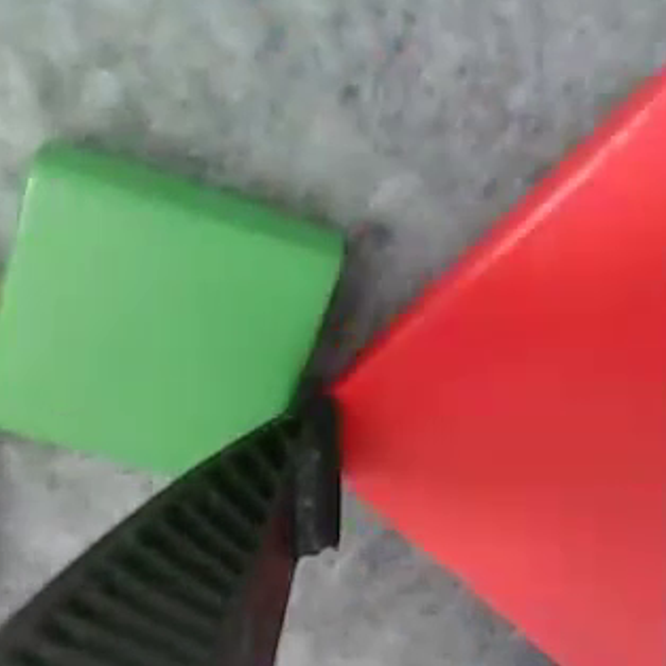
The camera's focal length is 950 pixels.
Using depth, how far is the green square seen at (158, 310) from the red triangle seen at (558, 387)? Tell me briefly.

About 4.8 centimeters apart.

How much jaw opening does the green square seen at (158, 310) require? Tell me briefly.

Approximately 3.6 centimeters.

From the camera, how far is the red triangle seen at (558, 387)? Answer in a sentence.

It's roughly 11.5 centimeters from the lens.

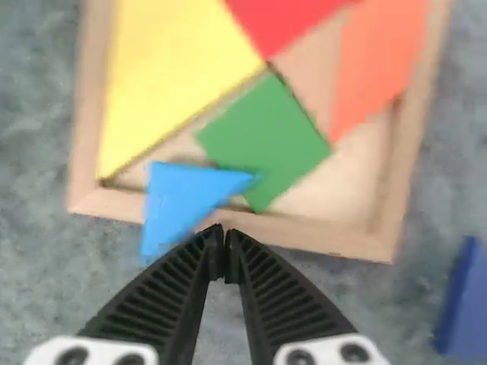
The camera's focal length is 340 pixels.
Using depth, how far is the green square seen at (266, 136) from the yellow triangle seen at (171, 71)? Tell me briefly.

About 4.1 centimeters apart.

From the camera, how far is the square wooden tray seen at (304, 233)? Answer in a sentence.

It's roughly 13.3 centimeters from the lens.

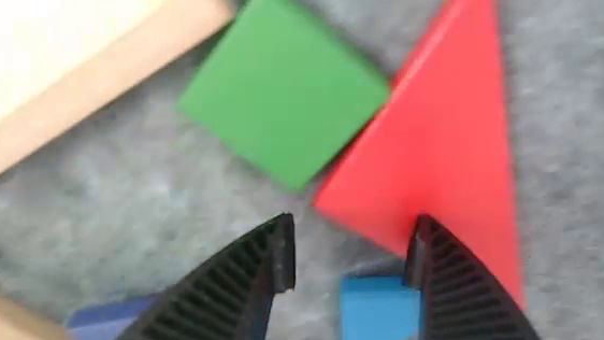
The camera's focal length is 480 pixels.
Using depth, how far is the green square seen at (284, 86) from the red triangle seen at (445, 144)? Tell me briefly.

About 4.1 centimeters apart.

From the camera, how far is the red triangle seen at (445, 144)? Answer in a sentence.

It's roughly 11.6 centimeters from the lens.

